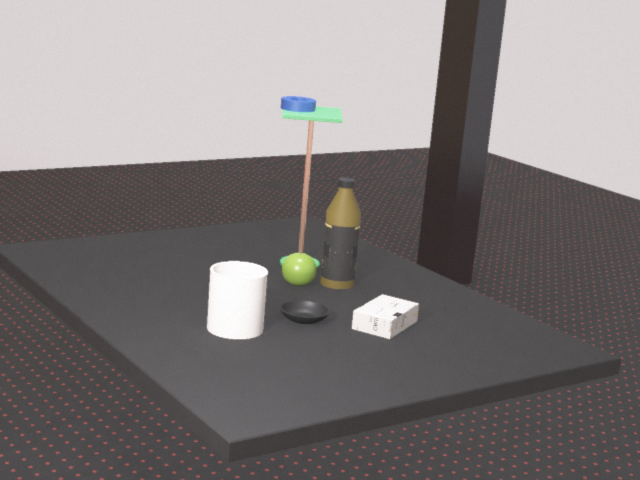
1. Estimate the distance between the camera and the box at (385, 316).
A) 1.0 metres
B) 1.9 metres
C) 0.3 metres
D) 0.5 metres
B
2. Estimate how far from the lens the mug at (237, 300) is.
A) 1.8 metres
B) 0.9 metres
A
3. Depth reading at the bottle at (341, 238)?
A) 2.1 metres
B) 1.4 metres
A
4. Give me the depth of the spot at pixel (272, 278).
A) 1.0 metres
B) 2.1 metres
B
